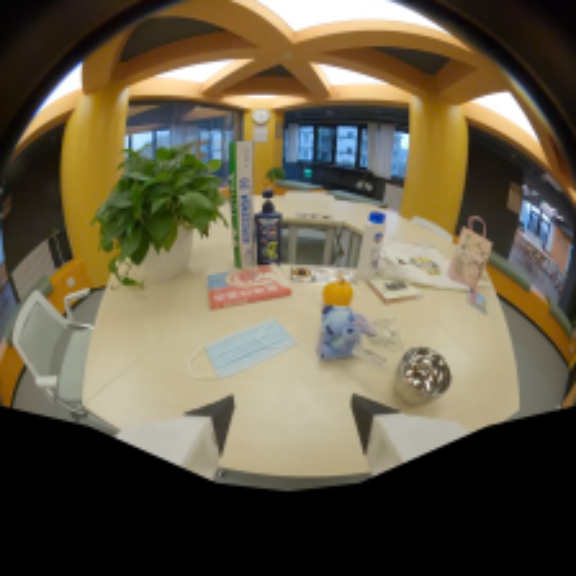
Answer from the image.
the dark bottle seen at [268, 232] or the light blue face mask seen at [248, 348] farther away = the dark bottle
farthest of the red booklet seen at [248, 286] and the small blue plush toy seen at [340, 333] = the red booklet
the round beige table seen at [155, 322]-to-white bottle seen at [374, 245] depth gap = 12.9 cm
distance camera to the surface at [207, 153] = 399.9 cm
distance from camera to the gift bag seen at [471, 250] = 60.3 cm
